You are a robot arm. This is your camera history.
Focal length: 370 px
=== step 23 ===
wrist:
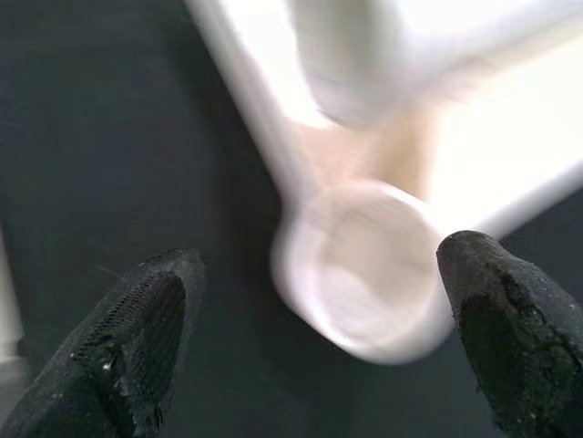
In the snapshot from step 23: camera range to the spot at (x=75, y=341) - 2.5 inches.
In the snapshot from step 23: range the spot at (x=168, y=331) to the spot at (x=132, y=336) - 0.6 inches.
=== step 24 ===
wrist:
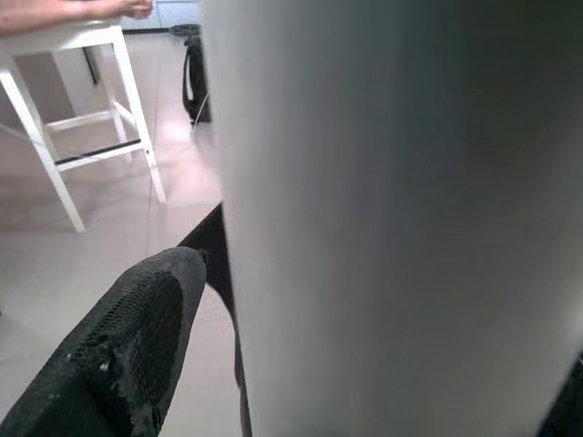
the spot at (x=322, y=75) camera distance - 2.4 inches.
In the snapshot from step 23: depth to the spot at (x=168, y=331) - 3.0 inches.
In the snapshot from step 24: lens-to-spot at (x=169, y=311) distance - 2.9 inches.
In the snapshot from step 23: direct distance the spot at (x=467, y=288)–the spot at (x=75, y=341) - 3.1 inches.
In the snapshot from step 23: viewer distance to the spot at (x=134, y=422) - 2.6 inches.
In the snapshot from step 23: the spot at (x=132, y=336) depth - 2.5 inches.
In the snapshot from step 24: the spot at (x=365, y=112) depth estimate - 2.4 inches.
